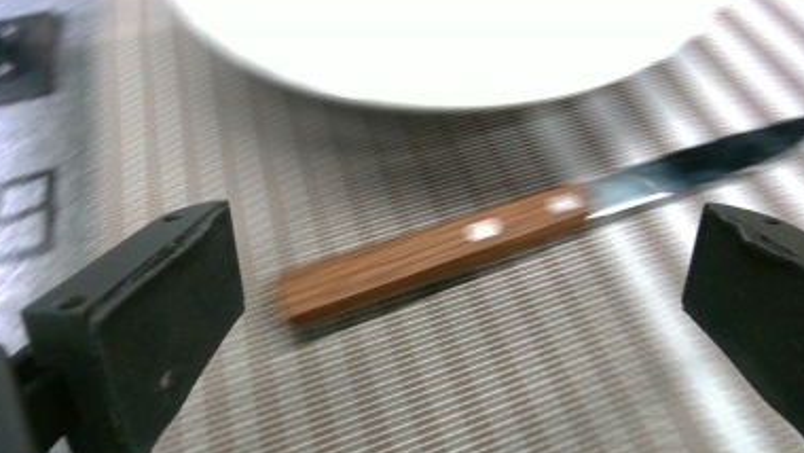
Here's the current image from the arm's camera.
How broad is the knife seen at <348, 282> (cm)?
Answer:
1.4 cm.
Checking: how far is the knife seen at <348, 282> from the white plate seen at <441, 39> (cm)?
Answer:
11.2 cm.
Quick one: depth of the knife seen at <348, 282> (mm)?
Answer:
127 mm.
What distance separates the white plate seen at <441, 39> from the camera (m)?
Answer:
0.187 m.
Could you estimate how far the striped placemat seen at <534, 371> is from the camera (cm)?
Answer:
12.7 cm.
